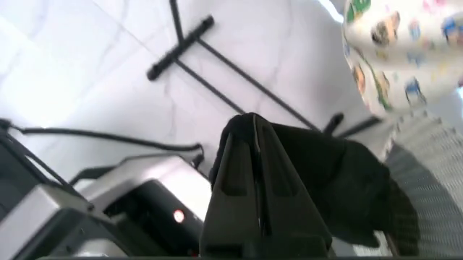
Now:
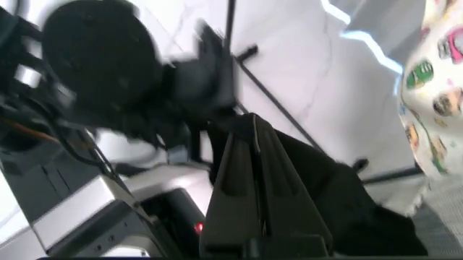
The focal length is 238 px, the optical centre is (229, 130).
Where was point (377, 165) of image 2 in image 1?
[352, 117]
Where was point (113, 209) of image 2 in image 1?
[62, 218]
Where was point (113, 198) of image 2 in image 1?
[58, 207]
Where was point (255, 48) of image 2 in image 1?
[210, 19]
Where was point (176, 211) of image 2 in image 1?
[151, 204]
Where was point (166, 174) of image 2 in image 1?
[135, 168]
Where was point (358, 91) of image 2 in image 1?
[324, 45]
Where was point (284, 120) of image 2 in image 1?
[254, 91]
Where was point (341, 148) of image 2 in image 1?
[312, 107]
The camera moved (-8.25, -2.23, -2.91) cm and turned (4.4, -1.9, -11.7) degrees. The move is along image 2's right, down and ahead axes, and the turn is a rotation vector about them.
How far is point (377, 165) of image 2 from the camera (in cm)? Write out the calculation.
In image 1: (352, 117)
Lens distortion: small
With the camera's turn undone = (352, 117) rotated by (-4.4, 1.9, 11.7) degrees = (361, 162)
Shift in x = 361 - 377 = -16 px
Pixels from centre = 361 - 229 = 132 px
Depth = (focal length * move right - pixels from centre * move ahead) / shift = (238 * (-8.25) - 132 * (-2.91)) / (-16) = (-1963.5 - (-384.12)) / (-16) = -1579.38 / (-16) = 98.7 cm
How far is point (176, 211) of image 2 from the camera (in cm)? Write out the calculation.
In image 1: (151, 204)
Lens distortion: small
With the camera's turn undone = (151, 204) rotated by (-4.4, 1.9, 11.7) degrees = (142, 206)
Shift in x = 142 - 176 = -34 px
Pixels from centre = 142 - 229 = -87 px
Depth = (focal length * move right - pixels from centre * move ahead) / shift = (238 * (-8.25) - (-87) * (-2.91)) / (-34) = (-1963.5 - 253.17) / (-34) = -2216.67 / (-34) = 65.2 cm
